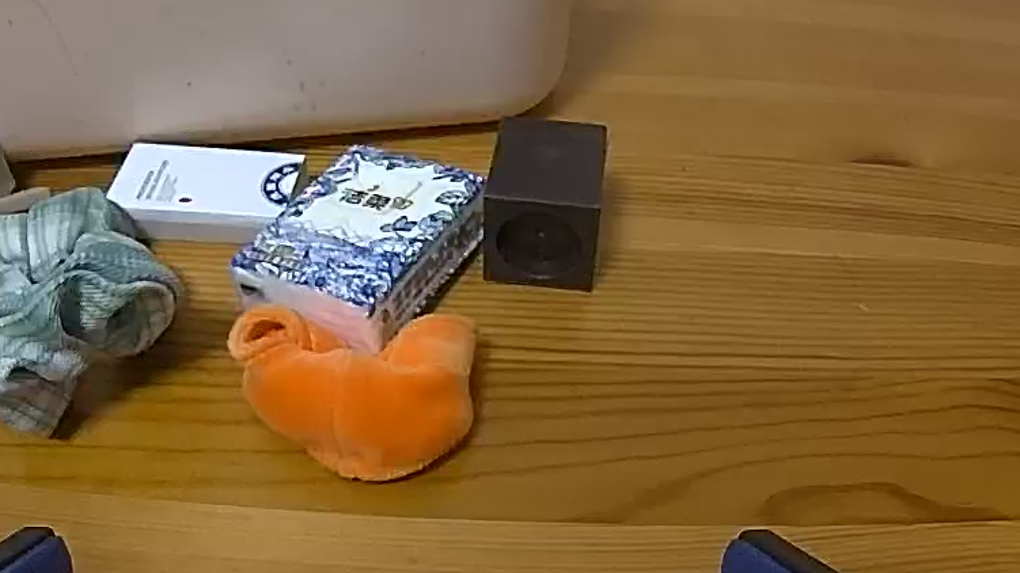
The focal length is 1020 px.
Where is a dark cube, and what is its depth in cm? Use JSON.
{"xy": [543, 204], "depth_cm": 26.4}
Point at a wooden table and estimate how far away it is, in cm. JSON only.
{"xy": [894, 303], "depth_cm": 27.3}
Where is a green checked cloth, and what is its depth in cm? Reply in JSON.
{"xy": [52, 317], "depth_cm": 22.7}
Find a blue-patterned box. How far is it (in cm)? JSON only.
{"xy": [357, 235], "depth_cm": 26.7}
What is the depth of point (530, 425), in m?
0.250
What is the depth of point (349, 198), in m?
0.281
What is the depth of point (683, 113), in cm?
34.0
